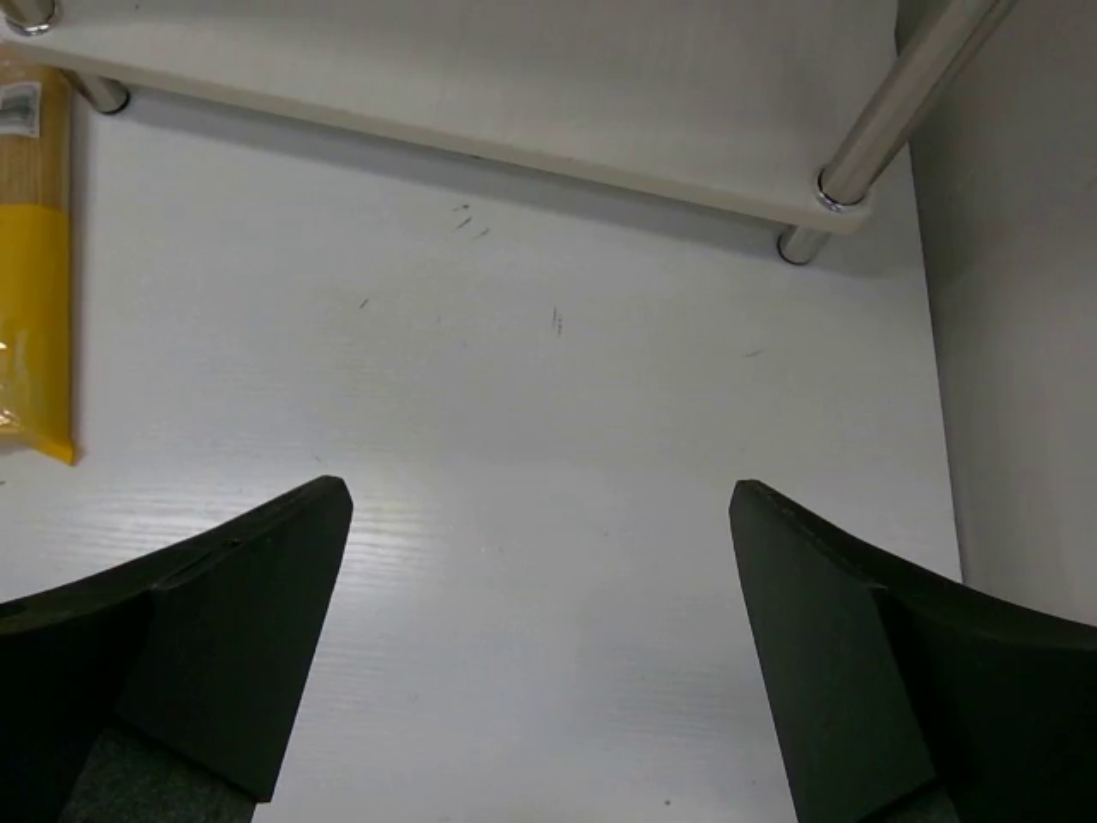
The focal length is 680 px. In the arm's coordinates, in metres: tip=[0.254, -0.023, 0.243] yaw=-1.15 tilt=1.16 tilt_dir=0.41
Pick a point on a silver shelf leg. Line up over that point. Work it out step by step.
Silver shelf leg: at (947, 42)
Spot straight below the gripper: (549, 562)
Error right in the picture ~ 0.153 m
Error up in the picture ~ 0.182 m
Picture right, in the arm's axes = (cos(yaw), sin(yaw)) = (cos(-1.15), sin(-1.15)) = (0.408, -0.913)
Picture up, in the arm's axes = (-sin(yaw), cos(yaw)) = (0.913, 0.408)
Move = error right * picture right + error up * picture up = 0.153 * (0.408, -0.913) + 0.182 * (0.913, 0.408) = (0.229, -0.065) m
Goal = tip + move = (0.254, -0.023) + (0.229, -0.065) = (0.483, -0.088) m
Distance to move = sqrt(0.229**2 + (-0.065)**2) = 0.238 m
Lined up already (within 0.02 m)? 0.238 >= 0.02, so no
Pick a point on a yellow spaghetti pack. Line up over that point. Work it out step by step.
Yellow spaghetti pack: at (36, 376)
Spot straight below the gripper: (549, 562)
Error right in the picture ~ -0.286 m
Error up in the picture ~ 0.097 m
Picture right, in the arm's axes = (cos(yaw), sin(yaw)) = (cos(-1.15), sin(-1.15)) = (0.408, -0.913)
Picture up, in the arm's axes = (-sin(yaw), cos(yaw)) = (0.913, 0.408)
Move = error right * picture right + error up * picture up = -0.286 * (0.408, -0.913) + 0.097 * (0.913, 0.408) = (-0.028, 0.301) m
Goal = tip + move = (0.254, -0.023) + (-0.028, 0.301) = (0.226, 0.278) m
Distance to move = sqrt((-0.028)**2 + 0.301**2) = 0.302 m
Lined up already (within 0.02 m)? 0.302 >= 0.02, so no
